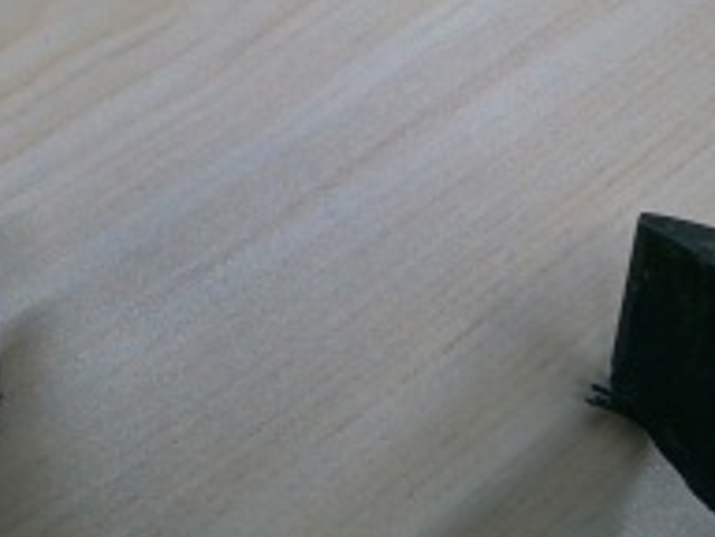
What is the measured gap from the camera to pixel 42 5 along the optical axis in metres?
0.13

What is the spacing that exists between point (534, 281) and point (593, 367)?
14 mm

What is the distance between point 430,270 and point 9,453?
63 millimetres

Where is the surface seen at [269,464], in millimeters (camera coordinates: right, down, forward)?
(-12, 25, 106)

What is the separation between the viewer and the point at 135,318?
0.364ft

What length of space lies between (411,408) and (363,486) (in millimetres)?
12

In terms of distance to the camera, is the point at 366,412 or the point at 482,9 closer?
the point at 366,412

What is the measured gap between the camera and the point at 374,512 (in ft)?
0.35

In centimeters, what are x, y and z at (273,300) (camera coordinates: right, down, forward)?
(-1.2, 0.4, 11.5)

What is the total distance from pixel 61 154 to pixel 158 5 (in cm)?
3.3

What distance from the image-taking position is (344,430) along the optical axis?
0.357 ft

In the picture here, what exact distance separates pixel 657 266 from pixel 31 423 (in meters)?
0.08

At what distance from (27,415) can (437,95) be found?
79 millimetres

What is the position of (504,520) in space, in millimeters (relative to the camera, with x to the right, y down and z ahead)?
(18, 31, 107)

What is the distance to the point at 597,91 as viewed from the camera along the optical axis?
0.445ft

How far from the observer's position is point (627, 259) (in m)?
0.12

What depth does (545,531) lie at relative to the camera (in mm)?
108

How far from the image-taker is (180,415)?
0.11 meters

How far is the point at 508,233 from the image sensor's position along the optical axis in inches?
4.86

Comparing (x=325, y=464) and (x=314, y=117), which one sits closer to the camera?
(x=325, y=464)
